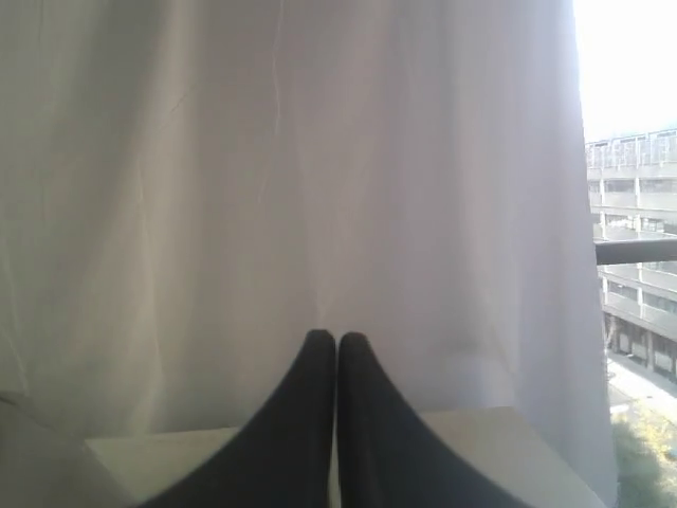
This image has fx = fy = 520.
Q: Say how far pixel 582,161 is from pixel 334,91. (Unit: centimetres) Roughly is fine.
A: 38 cm
Q: Range to pixel 334,91? (Unit: centimetres) Roughly is fine.
A: 76 cm
Q: Give the depth of pixel 582,161 relative to the camera. (Unit: centimetres) Roughly is fine.
A: 78 cm
